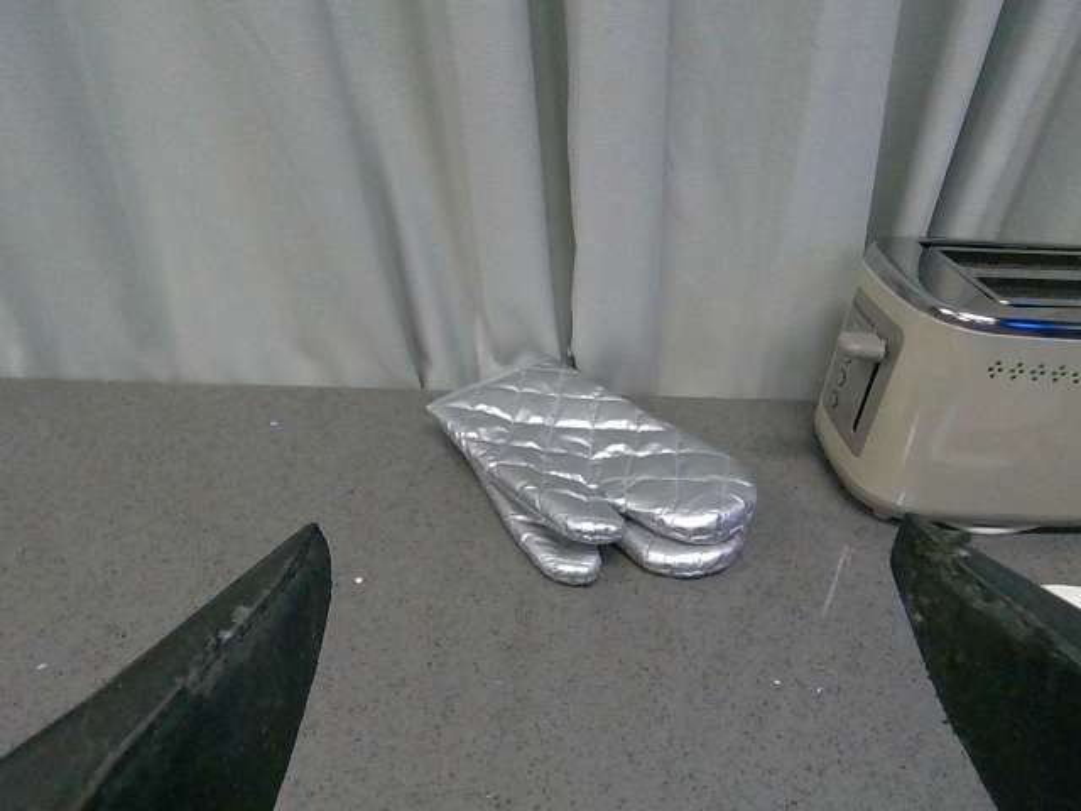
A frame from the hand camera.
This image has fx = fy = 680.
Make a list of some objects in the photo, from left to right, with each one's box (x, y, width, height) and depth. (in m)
- white curtain: [0, 0, 1081, 399], 0.587 m
- silver oven mitt: [429, 360, 326, 204], 0.545 m
- white object: [814, 238, 267, 293], 0.454 m

